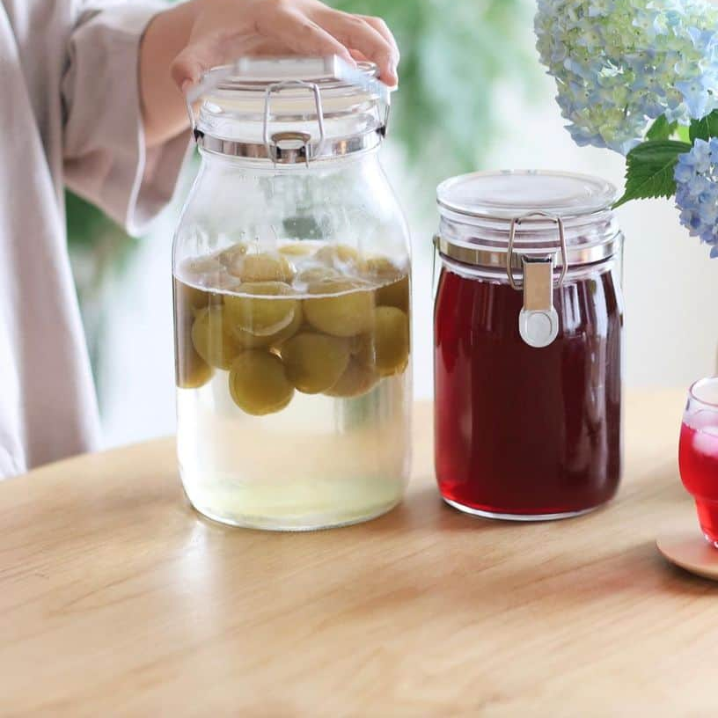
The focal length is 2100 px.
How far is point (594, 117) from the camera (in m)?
1.125
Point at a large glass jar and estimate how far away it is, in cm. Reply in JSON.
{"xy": [291, 302], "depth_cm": 110.4}
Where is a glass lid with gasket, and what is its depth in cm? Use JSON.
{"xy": [289, 109], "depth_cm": 111.9}
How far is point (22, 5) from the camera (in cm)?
141.3
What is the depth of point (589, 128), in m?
1.137
